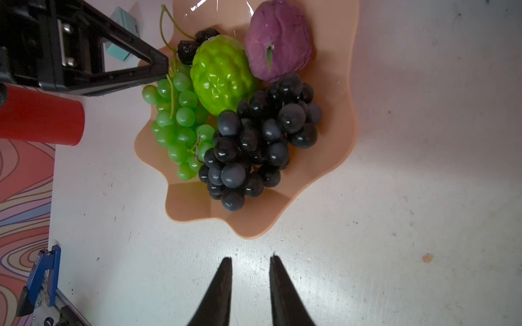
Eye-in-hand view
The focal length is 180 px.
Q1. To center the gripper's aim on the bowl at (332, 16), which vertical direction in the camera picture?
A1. up

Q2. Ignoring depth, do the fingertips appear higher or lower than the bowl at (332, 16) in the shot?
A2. lower

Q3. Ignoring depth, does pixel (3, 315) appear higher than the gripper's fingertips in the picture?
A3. no

